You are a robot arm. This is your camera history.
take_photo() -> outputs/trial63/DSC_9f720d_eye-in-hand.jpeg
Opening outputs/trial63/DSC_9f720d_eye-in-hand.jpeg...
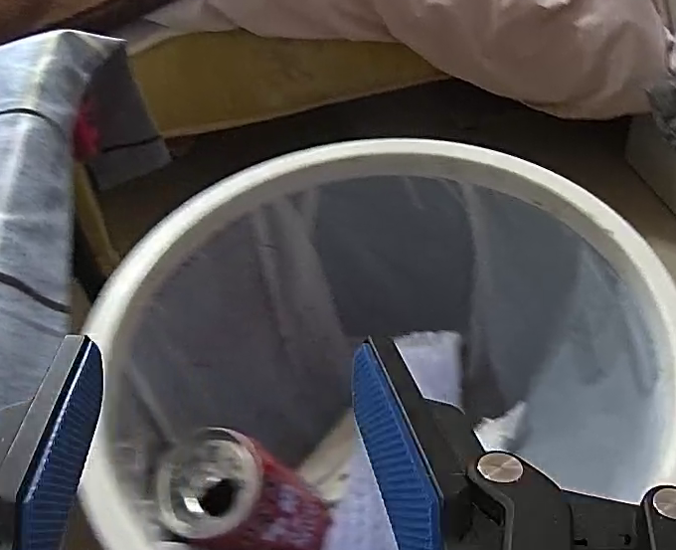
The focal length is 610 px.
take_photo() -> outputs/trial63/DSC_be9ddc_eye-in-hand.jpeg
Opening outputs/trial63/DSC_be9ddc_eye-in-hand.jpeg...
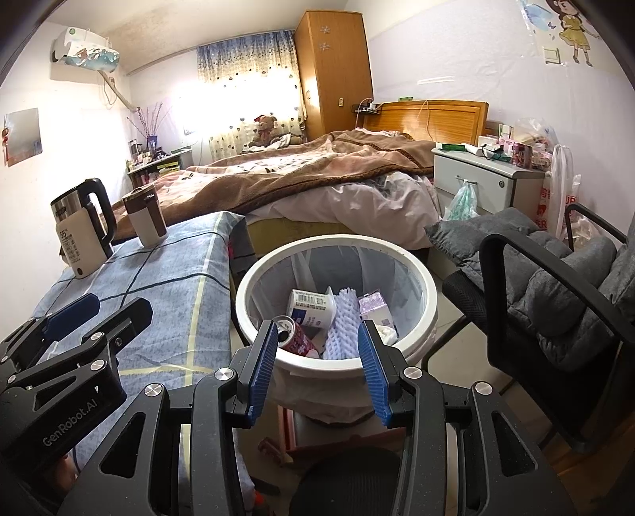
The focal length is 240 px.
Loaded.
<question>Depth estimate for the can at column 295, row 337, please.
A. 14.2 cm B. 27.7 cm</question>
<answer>B</answer>
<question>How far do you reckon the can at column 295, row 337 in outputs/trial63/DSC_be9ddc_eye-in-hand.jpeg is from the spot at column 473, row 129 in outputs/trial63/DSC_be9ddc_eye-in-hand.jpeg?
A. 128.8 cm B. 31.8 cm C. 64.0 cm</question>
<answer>A</answer>
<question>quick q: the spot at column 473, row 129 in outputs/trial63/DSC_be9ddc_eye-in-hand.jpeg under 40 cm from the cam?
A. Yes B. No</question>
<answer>B</answer>
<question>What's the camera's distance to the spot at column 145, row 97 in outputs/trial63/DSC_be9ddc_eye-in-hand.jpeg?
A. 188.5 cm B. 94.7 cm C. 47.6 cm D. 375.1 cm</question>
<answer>A</answer>
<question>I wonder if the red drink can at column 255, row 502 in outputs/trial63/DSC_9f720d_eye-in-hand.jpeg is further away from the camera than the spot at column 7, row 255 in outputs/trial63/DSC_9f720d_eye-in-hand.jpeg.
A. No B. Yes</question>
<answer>A</answer>
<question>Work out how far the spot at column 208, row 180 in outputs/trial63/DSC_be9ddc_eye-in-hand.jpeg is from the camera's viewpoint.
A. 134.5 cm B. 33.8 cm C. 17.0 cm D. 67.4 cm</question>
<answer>A</answer>
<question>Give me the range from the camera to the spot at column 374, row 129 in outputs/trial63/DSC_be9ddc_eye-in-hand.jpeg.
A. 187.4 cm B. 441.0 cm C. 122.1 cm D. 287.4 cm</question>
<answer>A</answer>
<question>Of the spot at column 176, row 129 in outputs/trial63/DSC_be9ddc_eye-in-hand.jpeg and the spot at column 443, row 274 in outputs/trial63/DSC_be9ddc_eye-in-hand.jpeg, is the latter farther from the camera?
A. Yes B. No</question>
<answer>B</answer>
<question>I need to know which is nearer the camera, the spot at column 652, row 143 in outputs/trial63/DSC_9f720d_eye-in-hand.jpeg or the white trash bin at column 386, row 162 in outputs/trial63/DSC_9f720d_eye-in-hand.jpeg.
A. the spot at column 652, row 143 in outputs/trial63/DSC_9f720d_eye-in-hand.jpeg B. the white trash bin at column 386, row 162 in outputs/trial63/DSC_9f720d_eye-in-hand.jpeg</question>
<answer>B</answer>
